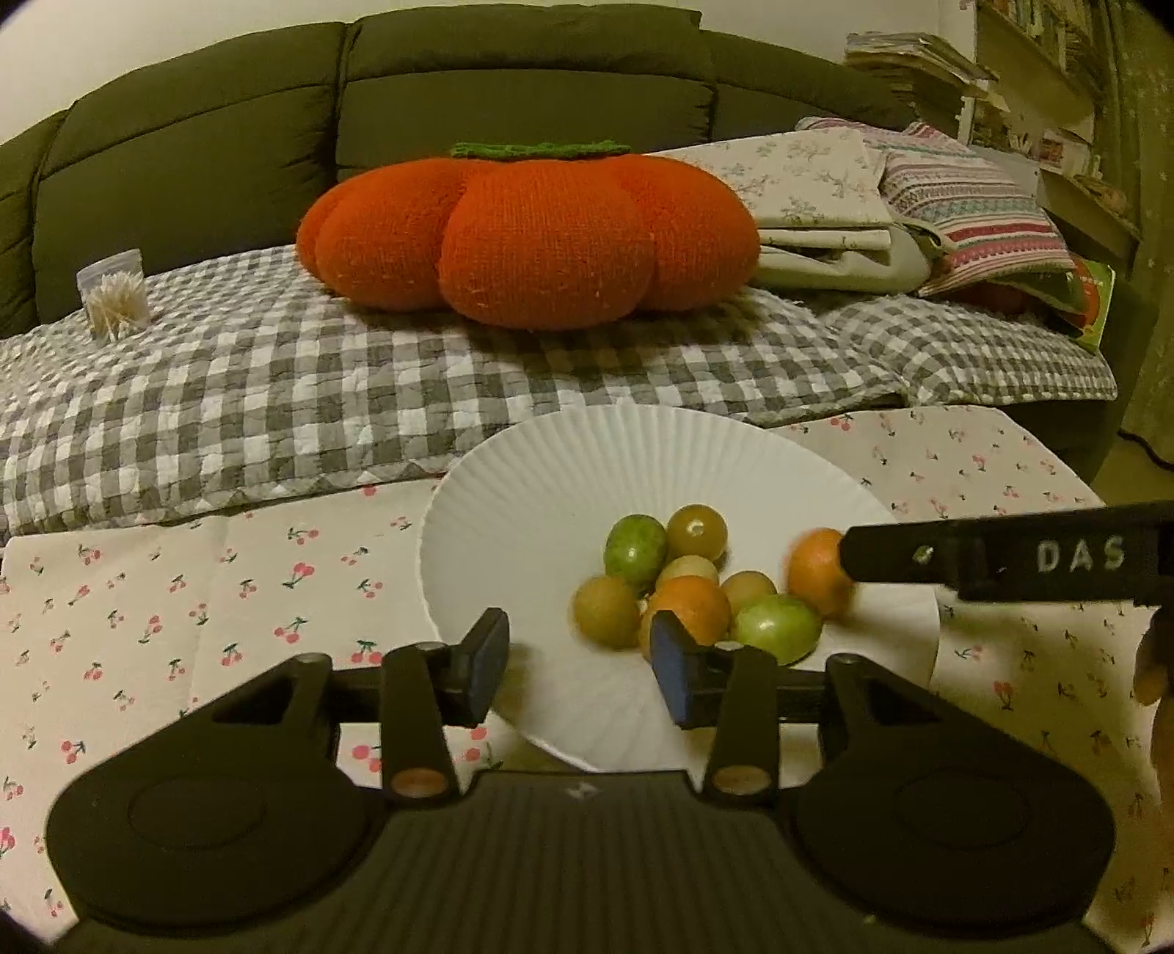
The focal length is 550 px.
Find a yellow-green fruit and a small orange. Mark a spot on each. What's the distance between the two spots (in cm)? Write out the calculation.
Yellow-green fruit: at (605, 610), depth: about 20.0 cm
Small orange: at (817, 577), depth: about 19.4 cm
Offset in the image plane: about 8.2 cm
Depth offset = 20.0 - 19.4 = 0.6 cm
Straight-line distance = sqrt(offset in the image plane^2 + depth offset^2) = sqrt(8.2^2 + 0.6^2) = 8.2 cm
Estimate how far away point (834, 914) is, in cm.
3.7
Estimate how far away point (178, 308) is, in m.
0.40
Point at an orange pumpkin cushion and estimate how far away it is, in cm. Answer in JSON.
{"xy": [532, 243], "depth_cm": 27.6}
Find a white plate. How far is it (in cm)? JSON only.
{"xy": [519, 521], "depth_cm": 23.3}
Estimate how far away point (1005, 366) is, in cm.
44.3
